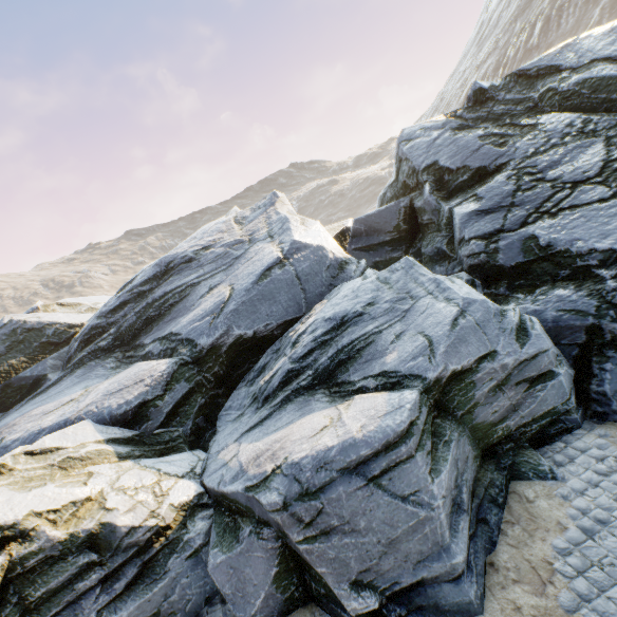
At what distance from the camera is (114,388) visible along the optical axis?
8565 mm

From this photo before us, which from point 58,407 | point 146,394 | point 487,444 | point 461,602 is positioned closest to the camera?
point 461,602

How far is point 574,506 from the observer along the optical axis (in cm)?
508

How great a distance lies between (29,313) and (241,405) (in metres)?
17.1

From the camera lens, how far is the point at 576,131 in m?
8.55

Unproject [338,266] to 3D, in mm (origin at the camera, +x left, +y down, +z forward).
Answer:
(-947, -1336, 10882)

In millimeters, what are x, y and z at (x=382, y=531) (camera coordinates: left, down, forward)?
(-980, 2961, 4478)

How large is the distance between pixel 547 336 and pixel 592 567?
339 centimetres

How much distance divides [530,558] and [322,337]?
4.85 metres

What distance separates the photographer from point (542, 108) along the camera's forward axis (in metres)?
10.1

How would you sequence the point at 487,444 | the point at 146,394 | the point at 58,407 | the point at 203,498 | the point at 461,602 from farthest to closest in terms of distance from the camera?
the point at 58,407
the point at 146,394
the point at 203,498
the point at 487,444
the point at 461,602

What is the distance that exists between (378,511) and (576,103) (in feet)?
37.6

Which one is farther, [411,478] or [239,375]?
[239,375]

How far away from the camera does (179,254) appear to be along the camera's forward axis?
14263 mm

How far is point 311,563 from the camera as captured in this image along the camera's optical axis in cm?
460

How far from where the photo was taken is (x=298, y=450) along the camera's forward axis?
519cm

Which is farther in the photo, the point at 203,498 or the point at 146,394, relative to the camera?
the point at 146,394

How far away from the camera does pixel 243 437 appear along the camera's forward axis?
6.95 metres

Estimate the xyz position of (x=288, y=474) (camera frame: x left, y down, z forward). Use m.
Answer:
(0.30, 2.45, 4.95)

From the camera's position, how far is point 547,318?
22.1 feet

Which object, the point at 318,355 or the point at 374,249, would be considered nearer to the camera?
the point at 318,355

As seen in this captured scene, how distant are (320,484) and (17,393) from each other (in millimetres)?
16450

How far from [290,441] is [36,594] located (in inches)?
173
